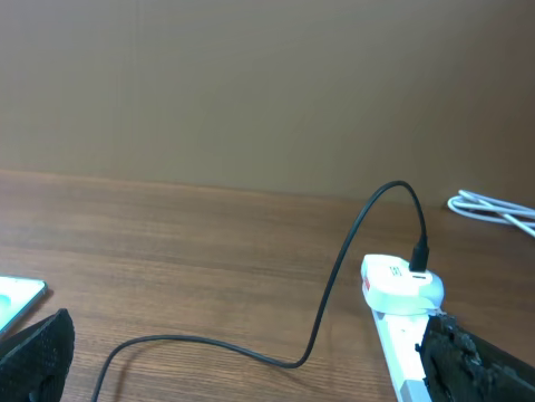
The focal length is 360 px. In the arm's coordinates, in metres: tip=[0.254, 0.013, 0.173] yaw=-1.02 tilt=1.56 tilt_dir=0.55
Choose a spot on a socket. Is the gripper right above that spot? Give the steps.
Socket: at (402, 290)
Going straight down, the gripper lands: below the image
Error right in the image ≈ 0.150 m
Error up in the image ≈ 0.194 m
Image right, in the arm's axes = (cos(yaw), sin(yaw)) = (cos(-1.02), sin(-1.02)) = (0.523, -0.852)
Image up, in the arm's axes = (-sin(yaw), cos(yaw)) = (0.852, 0.523)
Move = error right * image right + error up * image up = 0.150 * (0.523, -0.852) + 0.194 * (0.852, 0.523) = (0.244, -0.026) m
Goal = tip + move = (0.254, 0.013) + (0.244, -0.026) = (0.498, -0.013) m
Length of the move = sqrt(0.244^2 + (-0.026)^2) = 0.245 m
Lined up (within 0.02 m)? 0.245 >= 0.02, so no
